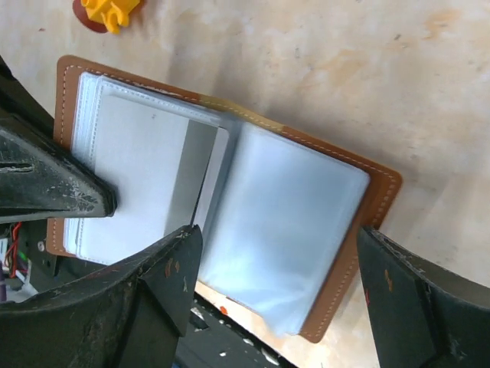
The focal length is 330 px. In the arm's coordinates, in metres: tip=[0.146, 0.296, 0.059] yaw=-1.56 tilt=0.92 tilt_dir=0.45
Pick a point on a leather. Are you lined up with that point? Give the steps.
Leather: pixel (385, 184)
Spot straight below the gripper: (281, 230)
Offset right in the picture ≈ 0.043 m
Offset up in the picture ≈ 0.022 m
Picture right, in the arm's axes = (cos(yaw), sin(yaw)) = (cos(-1.56), sin(-1.56)) = (0.011, -1.000)
Picture up, in the arm's axes = (-sin(yaw), cos(yaw)) = (1.000, 0.011)
Move = offset right × picture right + offset up × picture up = 0.043 × (0.011, -1.000) + 0.022 × (1.000, 0.011) = (0.022, -0.043) m
Target = tip + move = (0.146, 0.296) + (0.022, -0.043) = (0.168, 0.253) m
Distance to move = √(0.022² + (-0.043)²) = 0.048 m
Lined up (within 0.02 m)? 0.048 ≥ 0.02, so no
